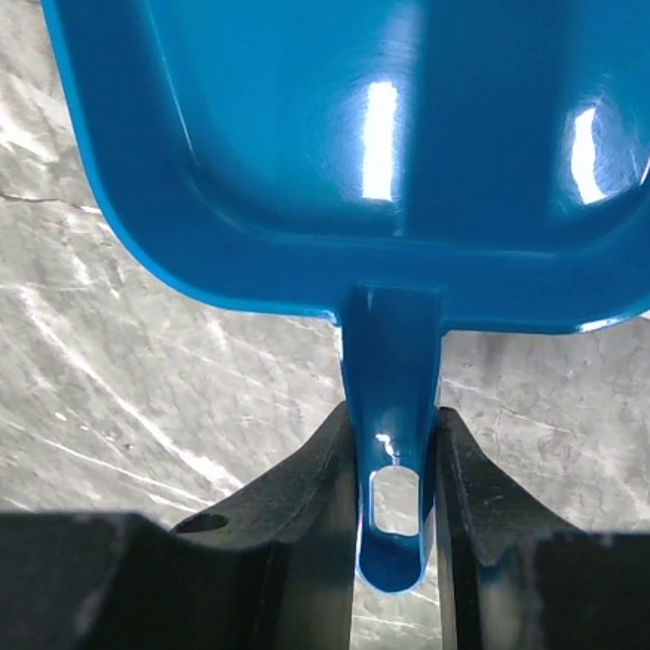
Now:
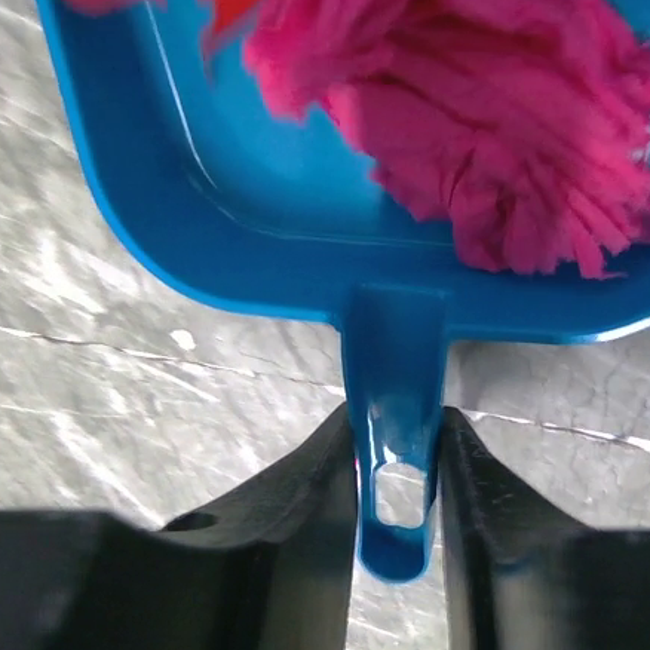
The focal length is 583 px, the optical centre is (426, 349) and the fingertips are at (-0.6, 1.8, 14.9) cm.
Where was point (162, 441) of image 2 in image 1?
[129, 317]
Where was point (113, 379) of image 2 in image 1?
[74, 243]
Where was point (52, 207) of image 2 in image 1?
out of view
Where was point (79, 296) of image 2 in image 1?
[29, 141]
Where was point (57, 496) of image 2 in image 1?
[34, 387]
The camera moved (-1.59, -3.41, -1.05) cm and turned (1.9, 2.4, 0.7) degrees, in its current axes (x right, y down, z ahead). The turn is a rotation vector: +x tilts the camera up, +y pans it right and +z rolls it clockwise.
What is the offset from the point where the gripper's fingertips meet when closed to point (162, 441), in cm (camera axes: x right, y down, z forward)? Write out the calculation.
In image 1: (129, 317)
Lens distortion: small
Corrected for the turn = (129, 317) rotated by (-1.9, -2.4, -0.7) degrees = (98, 340)
Parallax in y = 340 - 441 = -101 px
Pixels from centre = 340 - 349 = -9 px
Depth = (focal length * move down - pixels from centre * move ahead) / parallax = (583 * (-3.41) - (-9) * (-1.05)) / (-101) = (-1988.03 - 9.45) / (-101) = -1997.48 / (-101) = 19.8 cm
Right of the camera = (x - centre x) * depth / focal length = (162 - 426) * 19.8 / 583 = -9.0 cm
Down from the camera = (y - centre y) * depth / focal length = (441 - 349) * 19.8 / 583 = 3.1 cm
Offset = (right, down, depth) - fingertips = (-9.0, 3.1, 19.8) - (-0.6, 1.8, 14.9) = (-8.4, 1.3, 4.9) cm
Between the fingers? no
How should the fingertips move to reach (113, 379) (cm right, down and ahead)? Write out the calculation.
In image 1: (74, 243)
Lens distortion: small
Corrected for the turn = (74, 243) rotated by (-1.9, -2.4, -0.7) degrees = (41, 265)
Parallax in y = 265 - 379 = -114 px
Pixels from centre = 265 - 349 = -84 px
Depth = (focal length * move down - pixels from centre * move ahead) / parallax = (583 * (-3.41) - (-84) * (-1.05)) / (-114) = (-1988.03 - 88.2) / (-114) = -2076.23 / (-114) = 18.2 cm
Right of the camera = (x - centre x) * depth / focal length = (113 - 426) * 18.2 / 583 = -9.8 cm
Down from the camera = (y - centre y) * depth / focal length = (379 - 349) * 18.2 / 583 = 0.9 cm
Offset = (right, down, depth) - fingertips = (-9.8, 0.9, 18.2) - (-0.6, 1.8, 14.9) = (-9.2, -0.9, 3.3) cm
Between the fingers? no
